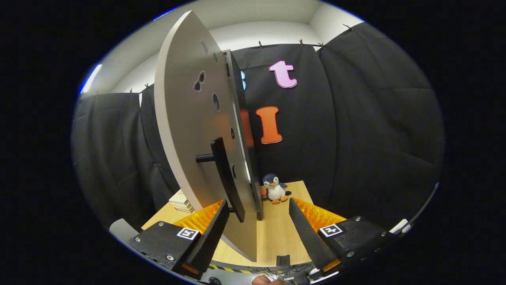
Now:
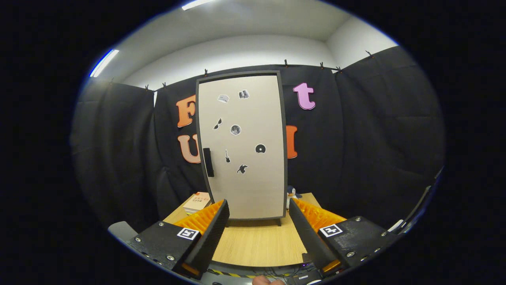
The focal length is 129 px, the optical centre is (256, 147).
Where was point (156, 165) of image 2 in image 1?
[147, 166]
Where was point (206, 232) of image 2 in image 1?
on the gripper
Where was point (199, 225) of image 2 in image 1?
on the gripper
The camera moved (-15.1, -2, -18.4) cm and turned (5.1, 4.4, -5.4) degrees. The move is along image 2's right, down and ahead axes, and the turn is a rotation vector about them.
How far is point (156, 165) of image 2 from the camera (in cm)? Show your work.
Same point in image 1: (147, 166)
Lens distortion: too large to triangulate
Estimated depth ≈ 99.8 cm
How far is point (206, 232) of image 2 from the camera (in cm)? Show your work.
Same point in image 1: it moves with the camera, so can't triangulate
Estimated depth ≈ 7.7 cm
